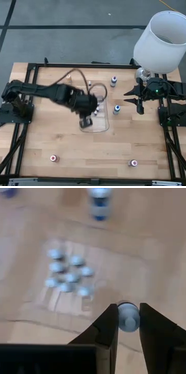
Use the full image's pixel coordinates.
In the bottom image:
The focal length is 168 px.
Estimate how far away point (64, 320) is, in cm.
32.6
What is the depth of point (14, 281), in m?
0.328
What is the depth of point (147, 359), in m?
0.071
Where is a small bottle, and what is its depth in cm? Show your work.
Location: (128, 316)
Opposite edges: (128, 302), (129, 332)
Apparent size = sqrt((129 - 128)^2 + (332 - 302)^2) = 30 px
Physical size: about 1.7 cm
Depth = focal length * physical size / apparent size = 168 * 1.7 / 30 = 9.5 cm
